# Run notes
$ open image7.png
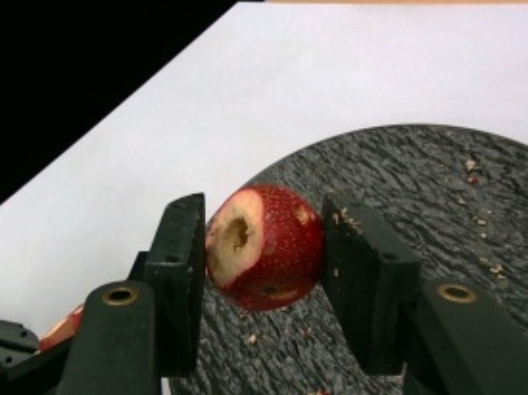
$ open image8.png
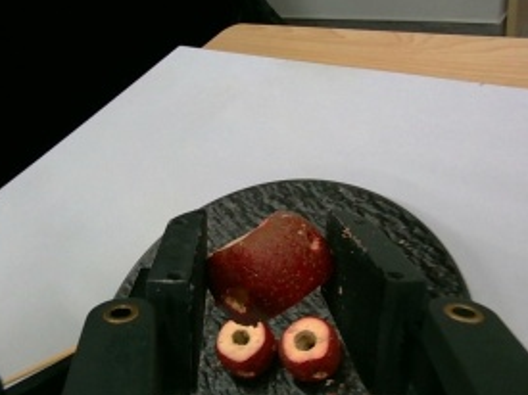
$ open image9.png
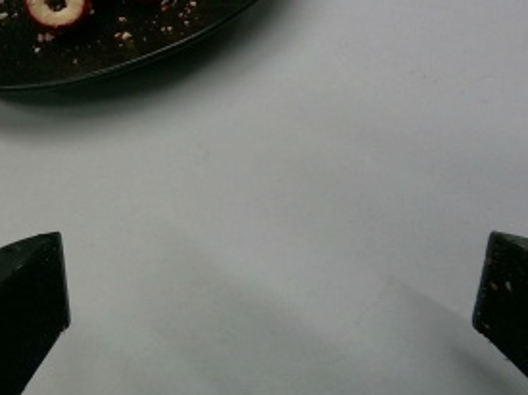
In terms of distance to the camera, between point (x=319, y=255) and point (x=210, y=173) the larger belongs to point (x=210, y=173).
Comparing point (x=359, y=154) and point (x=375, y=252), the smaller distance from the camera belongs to point (x=375, y=252).
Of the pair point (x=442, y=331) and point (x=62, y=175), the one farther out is point (x=62, y=175).
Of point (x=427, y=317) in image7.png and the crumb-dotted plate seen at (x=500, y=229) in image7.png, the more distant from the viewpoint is the crumb-dotted plate seen at (x=500, y=229) in image7.png.
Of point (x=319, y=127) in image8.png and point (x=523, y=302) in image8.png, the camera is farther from point (x=319, y=127) in image8.png.
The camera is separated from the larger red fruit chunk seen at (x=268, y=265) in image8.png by 88 mm.
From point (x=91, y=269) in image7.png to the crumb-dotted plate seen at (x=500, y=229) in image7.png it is 279 mm.
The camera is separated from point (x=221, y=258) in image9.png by 129 mm.
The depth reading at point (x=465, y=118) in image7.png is 271 mm.
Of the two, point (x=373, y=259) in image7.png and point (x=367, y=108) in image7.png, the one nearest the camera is point (x=373, y=259) in image7.png.
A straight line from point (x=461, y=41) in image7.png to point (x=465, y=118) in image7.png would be 87 mm long.
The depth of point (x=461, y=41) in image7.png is 323 mm.
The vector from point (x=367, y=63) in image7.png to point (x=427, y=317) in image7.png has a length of 319 mm.
